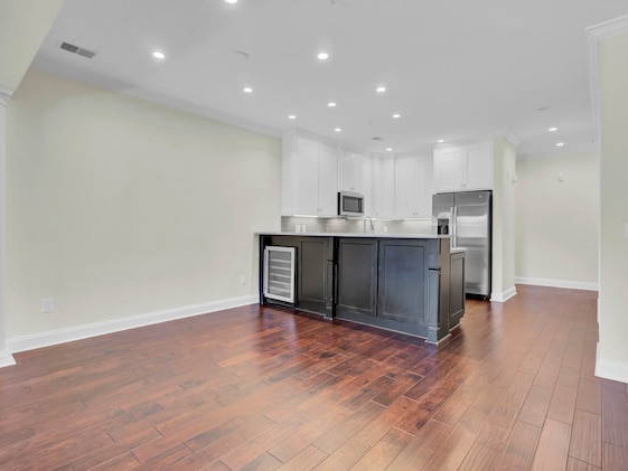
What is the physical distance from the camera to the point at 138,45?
2827 millimetres

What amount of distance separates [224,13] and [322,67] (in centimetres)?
109

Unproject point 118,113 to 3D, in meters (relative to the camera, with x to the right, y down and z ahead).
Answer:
(-2.12, -1.32, 3.66)

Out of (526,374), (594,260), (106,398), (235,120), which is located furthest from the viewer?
(594,260)

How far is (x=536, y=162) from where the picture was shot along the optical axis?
699 centimetres

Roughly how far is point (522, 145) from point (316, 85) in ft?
15.1

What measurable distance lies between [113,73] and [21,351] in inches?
108

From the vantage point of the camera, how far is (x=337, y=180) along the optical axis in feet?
20.2

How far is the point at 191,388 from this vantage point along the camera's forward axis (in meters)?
2.38

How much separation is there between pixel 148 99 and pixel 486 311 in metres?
5.11

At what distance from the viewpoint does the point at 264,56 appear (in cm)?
301

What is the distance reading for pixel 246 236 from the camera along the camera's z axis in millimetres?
4985

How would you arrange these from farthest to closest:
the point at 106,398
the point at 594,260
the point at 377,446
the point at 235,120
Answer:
the point at 594,260 > the point at 235,120 > the point at 106,398 > the point at 377,446

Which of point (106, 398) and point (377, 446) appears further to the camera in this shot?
point (106, 398)

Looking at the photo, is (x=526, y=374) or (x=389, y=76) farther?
(x=389, y=76)

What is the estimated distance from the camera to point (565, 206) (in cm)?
665

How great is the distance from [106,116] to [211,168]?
130cm

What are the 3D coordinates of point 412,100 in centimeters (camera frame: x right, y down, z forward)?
(115, -159, 403)

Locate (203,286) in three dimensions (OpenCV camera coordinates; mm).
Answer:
(-1453, 674, 4447)

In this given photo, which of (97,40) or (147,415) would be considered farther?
(97,40)

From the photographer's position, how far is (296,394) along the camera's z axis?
230 centimetres

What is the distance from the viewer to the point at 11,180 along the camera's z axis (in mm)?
2996

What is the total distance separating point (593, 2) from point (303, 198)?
153 inches
